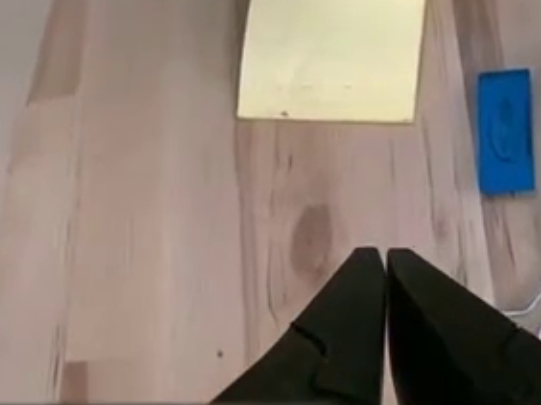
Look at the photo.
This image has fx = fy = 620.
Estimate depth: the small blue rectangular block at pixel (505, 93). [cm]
23.3cm
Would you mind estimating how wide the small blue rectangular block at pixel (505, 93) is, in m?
0.019m
